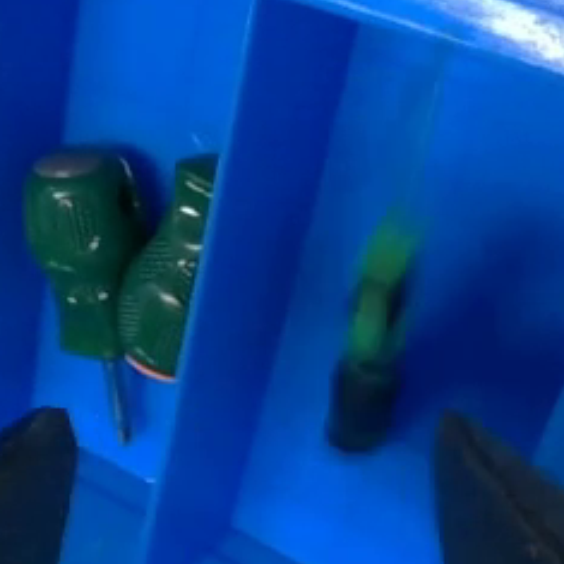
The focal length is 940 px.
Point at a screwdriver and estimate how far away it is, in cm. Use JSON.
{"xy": [159, 282], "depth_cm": 24.6}
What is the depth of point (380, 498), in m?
0.276
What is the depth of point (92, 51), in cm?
26.3
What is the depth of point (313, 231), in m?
0.254
